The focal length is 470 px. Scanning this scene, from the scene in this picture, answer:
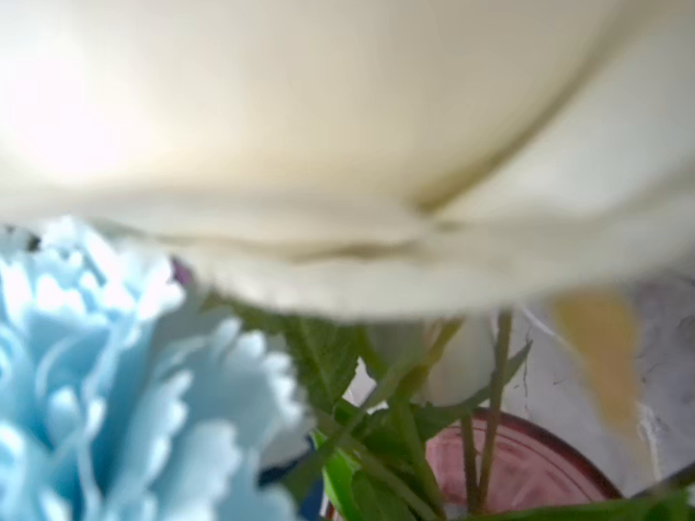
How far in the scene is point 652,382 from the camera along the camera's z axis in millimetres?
411

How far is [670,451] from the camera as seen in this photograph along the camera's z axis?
384 millimetres

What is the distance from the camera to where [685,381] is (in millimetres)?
410

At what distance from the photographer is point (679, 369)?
41.5cm
